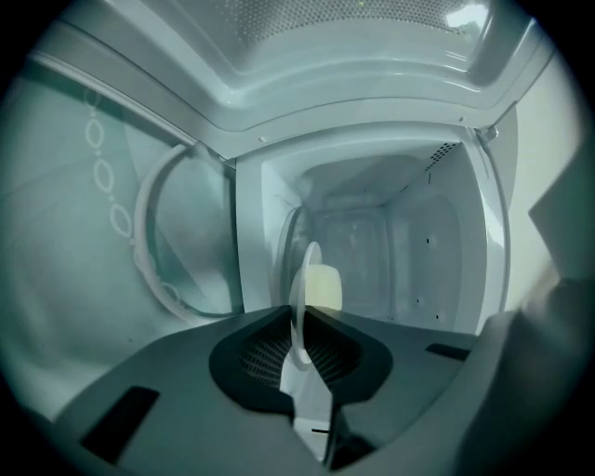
pixel (197,290) camera range: 9.6 cm
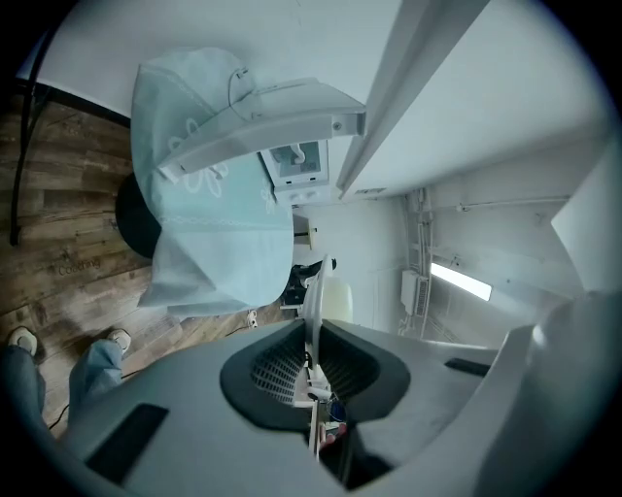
pixel (196,240) camera range: 22.4 cm
